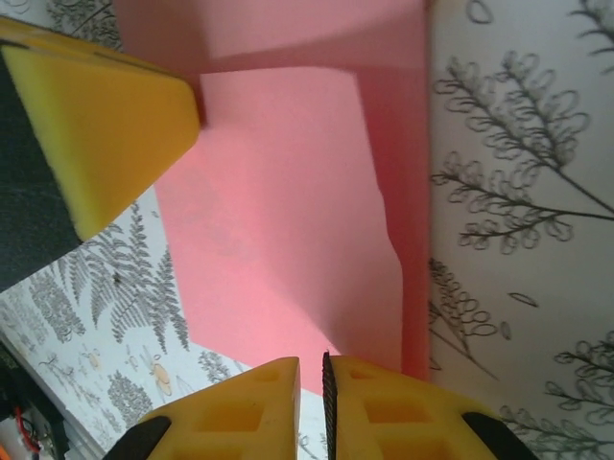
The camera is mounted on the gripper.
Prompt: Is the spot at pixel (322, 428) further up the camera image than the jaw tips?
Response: No.

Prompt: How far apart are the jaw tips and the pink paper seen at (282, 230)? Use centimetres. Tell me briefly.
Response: Around 3.7 cm to the pink paper seen at (282, 230).

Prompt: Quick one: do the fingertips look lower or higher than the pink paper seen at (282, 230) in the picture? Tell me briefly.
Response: In the picture, the fingertips appear lower than the pink paper seen at (282, 230).

